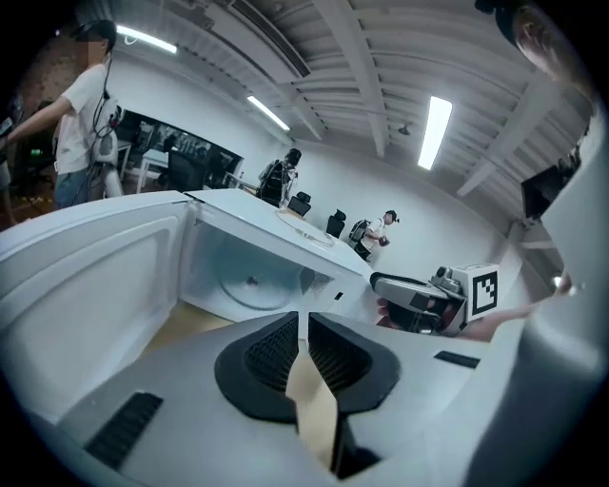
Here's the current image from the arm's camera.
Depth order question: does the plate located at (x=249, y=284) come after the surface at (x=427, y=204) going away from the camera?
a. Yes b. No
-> b.
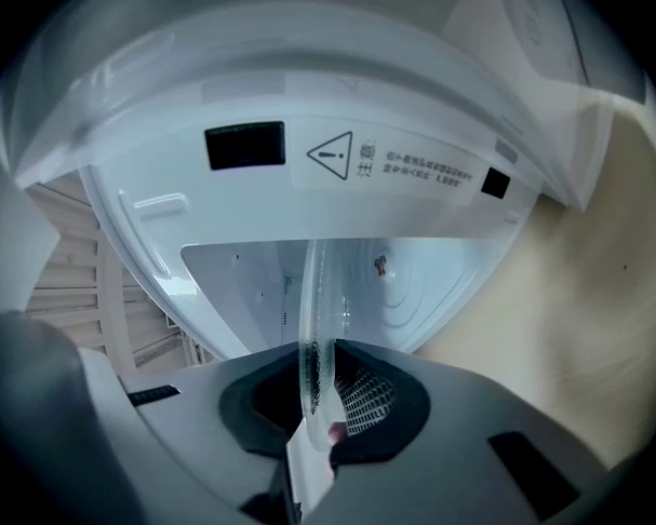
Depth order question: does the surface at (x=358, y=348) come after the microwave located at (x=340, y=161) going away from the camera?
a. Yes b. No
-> a.
